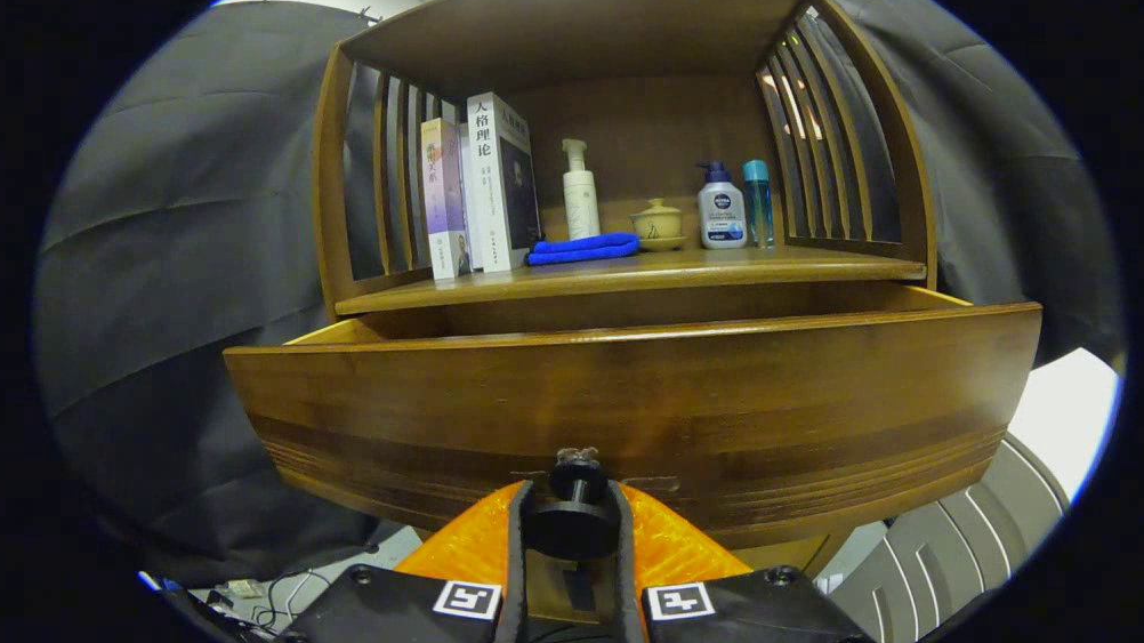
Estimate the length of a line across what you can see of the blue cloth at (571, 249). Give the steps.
Physical size ≈ 13.5 cm
Endpoints: (528, 254), (637, 243)
Apparent size = √((637 - 528)² + (254 - 243)²) = 110 px
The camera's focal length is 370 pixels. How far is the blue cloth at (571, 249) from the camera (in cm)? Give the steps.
Depth = focal length × physical size / apparent size = 370 × 13.5 / 110 = 45.4 cm
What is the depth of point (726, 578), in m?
0.063
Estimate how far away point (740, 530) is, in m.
0.150
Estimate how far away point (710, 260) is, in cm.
31.6
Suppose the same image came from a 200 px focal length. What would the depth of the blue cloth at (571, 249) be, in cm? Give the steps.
Depth = focal length × physical size / apparent size = 200 × 13.5 / 110 = 24.5 cm
